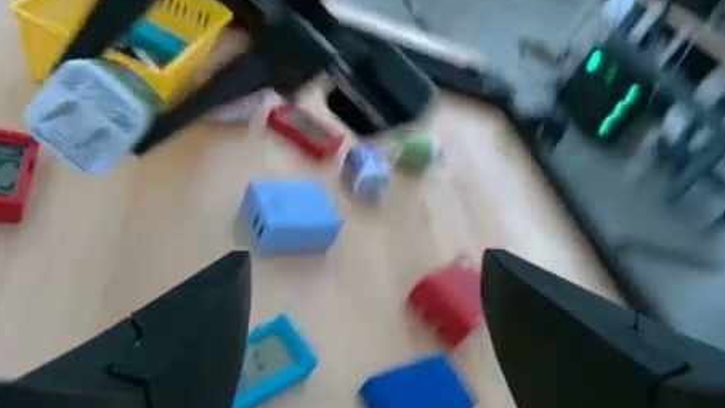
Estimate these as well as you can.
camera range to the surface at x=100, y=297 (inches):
10.5
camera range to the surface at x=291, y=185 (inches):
14.3
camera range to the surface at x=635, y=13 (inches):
146.9
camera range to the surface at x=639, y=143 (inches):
139.3
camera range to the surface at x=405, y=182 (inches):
19.1
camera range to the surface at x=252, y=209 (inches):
13.6
